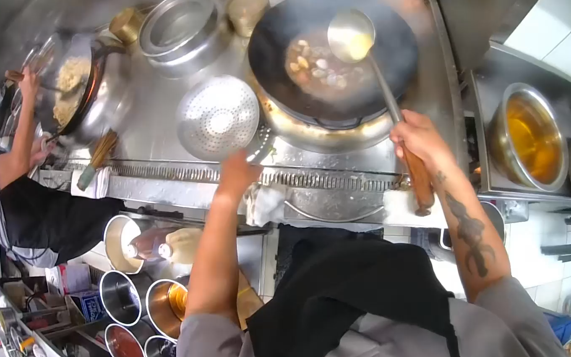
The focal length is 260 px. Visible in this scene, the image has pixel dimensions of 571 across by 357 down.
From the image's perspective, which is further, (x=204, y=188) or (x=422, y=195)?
(x=204, y=188)

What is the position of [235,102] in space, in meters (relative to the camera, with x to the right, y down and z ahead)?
(-0.153, -0.232, 0.759)

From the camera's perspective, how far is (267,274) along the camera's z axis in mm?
1366

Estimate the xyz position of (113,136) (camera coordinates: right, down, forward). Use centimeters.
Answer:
(-69.3, -16.9, 85.5)

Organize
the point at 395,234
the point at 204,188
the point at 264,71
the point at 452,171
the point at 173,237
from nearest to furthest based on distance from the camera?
the point at 452,171, the point at 173,237, the point at 264,71, the point at 204,188, the point at 395,234

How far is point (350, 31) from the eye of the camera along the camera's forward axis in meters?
0.61

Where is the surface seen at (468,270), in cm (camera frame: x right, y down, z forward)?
(28.6, 14.5, 31.2)

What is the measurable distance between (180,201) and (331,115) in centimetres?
50.0

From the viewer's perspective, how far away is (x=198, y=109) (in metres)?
0.76

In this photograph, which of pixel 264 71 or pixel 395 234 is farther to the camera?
pixel 395 234

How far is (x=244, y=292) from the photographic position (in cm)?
92.2

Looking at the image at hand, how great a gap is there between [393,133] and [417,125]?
47 mm

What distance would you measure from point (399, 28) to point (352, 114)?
31.1cm

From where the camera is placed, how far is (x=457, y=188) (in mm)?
321

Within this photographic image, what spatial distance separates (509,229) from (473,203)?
1.19 meters

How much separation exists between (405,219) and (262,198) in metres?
0.39

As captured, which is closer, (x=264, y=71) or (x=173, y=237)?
(x=173, y=237)

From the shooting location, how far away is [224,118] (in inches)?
30.21

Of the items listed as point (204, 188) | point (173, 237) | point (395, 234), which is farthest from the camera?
point (395, 234)

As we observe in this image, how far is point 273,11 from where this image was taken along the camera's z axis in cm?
63.5

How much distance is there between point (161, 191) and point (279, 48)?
557 mm

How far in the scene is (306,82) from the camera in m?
0.66

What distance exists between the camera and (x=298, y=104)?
0.66m
